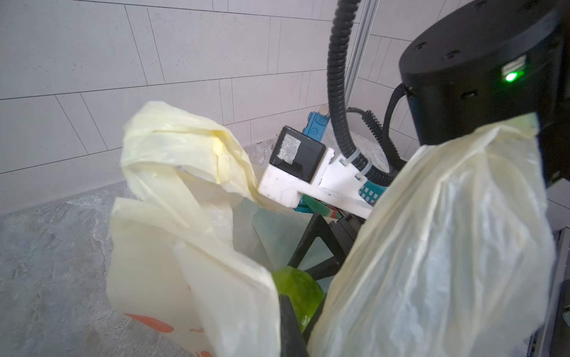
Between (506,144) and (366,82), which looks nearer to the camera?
(506,144)

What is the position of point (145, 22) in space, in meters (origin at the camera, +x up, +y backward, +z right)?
(0.293, -0.381, -0.255)

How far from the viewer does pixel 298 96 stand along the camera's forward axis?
69.5 centimetres

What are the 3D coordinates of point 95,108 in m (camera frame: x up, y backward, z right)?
(0.147, -0.406, -0.375)

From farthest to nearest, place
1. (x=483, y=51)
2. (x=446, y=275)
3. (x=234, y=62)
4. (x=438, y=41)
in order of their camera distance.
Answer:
(x=234, y=62) → (x=438, y=41) → (x=483, y=51) → (x=446, y=275)

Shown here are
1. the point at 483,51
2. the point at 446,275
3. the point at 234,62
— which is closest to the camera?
the point at 446,275

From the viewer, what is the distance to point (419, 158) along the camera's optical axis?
7.7 centimetres

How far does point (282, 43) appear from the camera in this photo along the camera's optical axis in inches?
22.03

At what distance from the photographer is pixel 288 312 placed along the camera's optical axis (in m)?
0.068

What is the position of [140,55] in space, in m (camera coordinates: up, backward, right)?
(0.245, -0.403, -0.280)

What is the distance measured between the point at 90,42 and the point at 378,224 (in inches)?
20.96

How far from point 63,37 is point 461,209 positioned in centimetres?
55.8

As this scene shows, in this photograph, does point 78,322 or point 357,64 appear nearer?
point 78,322

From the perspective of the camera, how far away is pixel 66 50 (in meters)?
0.346

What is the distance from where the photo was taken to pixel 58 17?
12.66 inches

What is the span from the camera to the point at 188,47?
441 mm

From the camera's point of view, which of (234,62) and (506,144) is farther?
(234,62)

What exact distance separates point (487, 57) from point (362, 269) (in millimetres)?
100

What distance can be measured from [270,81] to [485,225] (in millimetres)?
630

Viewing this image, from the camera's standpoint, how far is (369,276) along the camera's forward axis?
6.8cm

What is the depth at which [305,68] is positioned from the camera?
0.647 m

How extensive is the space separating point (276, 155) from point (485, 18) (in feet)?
0.412

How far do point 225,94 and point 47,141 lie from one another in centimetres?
37.6
